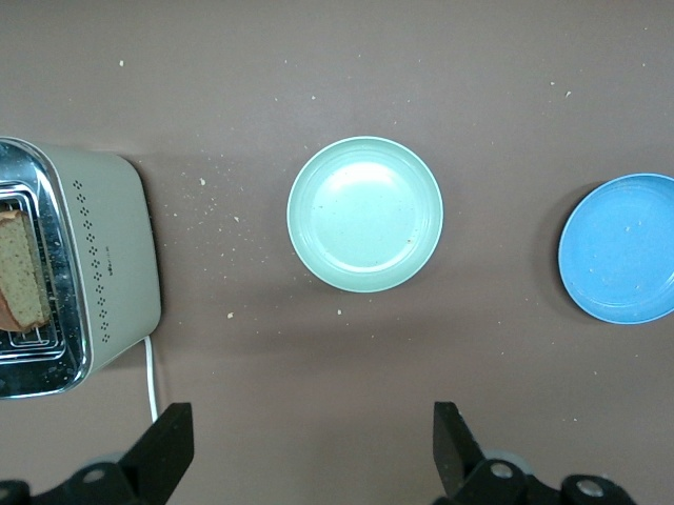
Counting only the direction the gripper points, the toaster at (105, 263) is ahead of the jaw tips by 26 centimeters.
Relative to the end effector, the mint-green plate at (365, 214) falls on the right.
The mint-green plate at (365, 214) lies ahead of the gripper tips, along the gripper axis, by 38 centimeters.
From the hand's current position, the toaster at (105, 263) is to the left.
In the gripper's frame, the toaster at (105, 263) sits relative to its pointing line, up or down, at 3 centimeters up.
